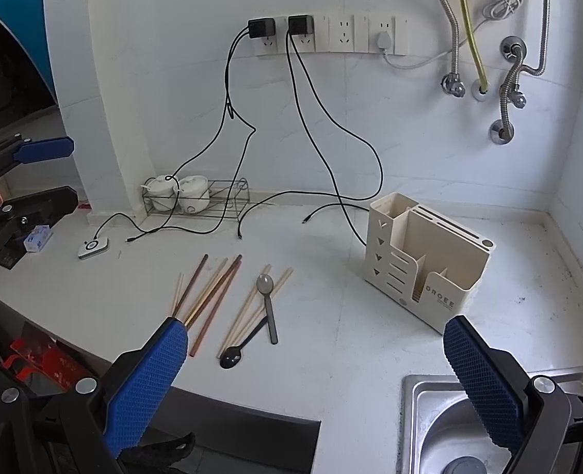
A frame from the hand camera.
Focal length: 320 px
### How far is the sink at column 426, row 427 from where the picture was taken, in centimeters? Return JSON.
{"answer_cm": 37}

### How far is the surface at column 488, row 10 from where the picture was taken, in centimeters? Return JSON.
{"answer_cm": 43}

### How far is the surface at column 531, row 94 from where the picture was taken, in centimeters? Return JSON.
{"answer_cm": 53}

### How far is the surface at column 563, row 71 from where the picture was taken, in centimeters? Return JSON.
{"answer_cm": 46}

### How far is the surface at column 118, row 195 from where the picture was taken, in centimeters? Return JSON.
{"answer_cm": 82}

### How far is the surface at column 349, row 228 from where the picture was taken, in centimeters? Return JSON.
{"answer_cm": 76}

